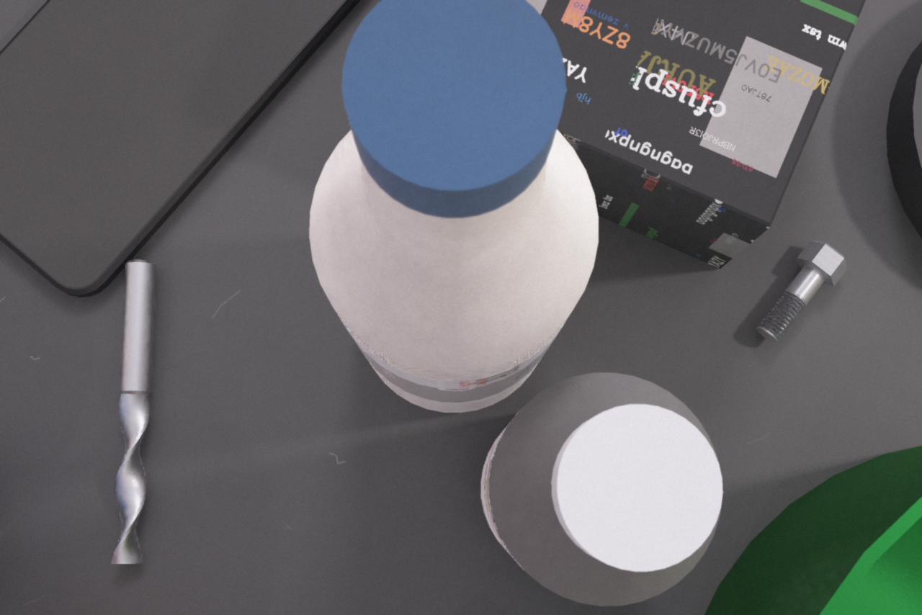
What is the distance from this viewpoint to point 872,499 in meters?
0.309

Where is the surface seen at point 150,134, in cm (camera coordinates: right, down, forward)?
(-9.8, -5.5, 39.6)

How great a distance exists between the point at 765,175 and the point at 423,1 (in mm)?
188

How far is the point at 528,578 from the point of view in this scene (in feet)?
1.261

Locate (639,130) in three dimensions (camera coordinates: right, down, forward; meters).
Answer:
(0.048, -0.048, 0.338)

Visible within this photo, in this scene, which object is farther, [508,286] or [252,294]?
[252,294]

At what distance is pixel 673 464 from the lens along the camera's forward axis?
0.745ft

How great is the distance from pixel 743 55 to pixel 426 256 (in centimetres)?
16.5

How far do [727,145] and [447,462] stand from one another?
0.427ft

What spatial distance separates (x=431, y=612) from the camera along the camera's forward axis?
15.07 inches

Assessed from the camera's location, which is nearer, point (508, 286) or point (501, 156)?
point (501, 156)

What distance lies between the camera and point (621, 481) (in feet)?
0.743

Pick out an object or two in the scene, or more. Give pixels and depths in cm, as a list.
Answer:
- bottle [454,200]: 17.1 cm

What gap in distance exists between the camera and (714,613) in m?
0.370

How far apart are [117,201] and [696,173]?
18.0 centimetres

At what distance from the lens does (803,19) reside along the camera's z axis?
34.3 centimetres

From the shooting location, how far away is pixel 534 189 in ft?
0.637

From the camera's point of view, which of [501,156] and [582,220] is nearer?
[501,156]
